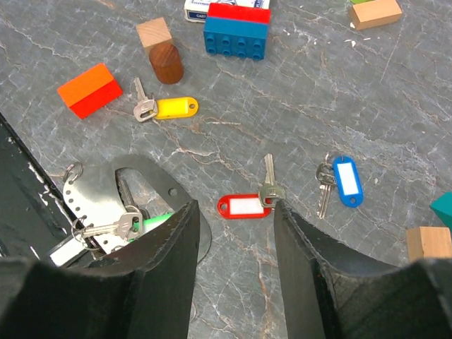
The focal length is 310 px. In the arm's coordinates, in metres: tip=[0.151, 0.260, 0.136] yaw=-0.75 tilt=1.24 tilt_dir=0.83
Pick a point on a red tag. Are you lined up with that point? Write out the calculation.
Red tag: at (238, 206)
Spot straight below the gripper: (239, 238)
Gap right in the picture ≈ 0.000 m
Gap up in the picture ≈ 0.028 m
Picture right, in the arm's axes = (cos(yaw), sin(yaw)) = (cos(-0.75), sin(-0.75)) = (0.732, -0.682)
Picture up, in the arm's axes = (-sin(yaw), cos(yaw)) = (0.682, 0.732)
Move = gap right × picture right + gap up × picture up = 0.000 × (0.732, -0.682) + 0.028 × (0.682, 0.732) = (0.019, 0.020) m
Goal = tip + move = (0.151, 0.260) + (0.019, 0.020) = (0.170, 0.280) m
Distance to move = √(0.019² + 0.020²) = 0.028 m
Lined up (within 0.02 m)? 0.028 ≥ 0.02, so no
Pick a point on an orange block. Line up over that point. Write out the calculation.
Orange block: at (92, 90)
Spot straight below the gripper: (239, 238)
Gap right in the picture ≈ -0.139 m
Gap up in the picture ≈ 0.134 m
Picture right, in the arm's axes = (cos(yaw), sin(yaw)) = (cos(-0.75), sin(-0.75)) = (0.732, -0.682)
Picture up, in the arm's axes = (-sin(yaw), cos(yaw)) = (0.682, 0.732)
Move = gap right × picture right + gap up × picture up = -0.139 × (0.732, -0.682) + 0.134 × (0.682, 0.732) = (-0.010, 0.193) m
Goal = tip + move = (0.151, 0.260) + (-0.010, 0.193) = (0.141, 0.453) m
Distance to move = √((-0.010)² + 0.193²) = 0.193 m
Lined up already (within 0.02 m)? 0.193 ≥ 0.02, so no
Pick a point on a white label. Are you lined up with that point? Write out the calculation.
White label: at (344, 167)
Spot straight below the gripper: (239, 238)
Gap right in the picture ≈ 0.098 m
Gap up in the picture ≈ 0.064 m
Picture right, in the arm's axes = (cos(yaw), sin(yaw)) = (cos(-0.75), sin(-0.75)) = (0.732, -0.682)
Picture up, in the arm's axes = (-sin(yaw), cos(yaw)) = (0.682, 0.732)
Move = gap right × picture right + gap up × picture up = 0.098 × (0.732, -0.682) + 0.064 × (0.682, 0.732) = (0.115, -0.020) m
Goal = tip + move = (0.151, 0.260) + (0.115, -0.020) = (0.266, 0.240) m
Distance to move = √(0.115² + (-0.020)²) = 0.117 m
Lined up (within 0.02 m)? 0.117 ≥ 0.02, so no
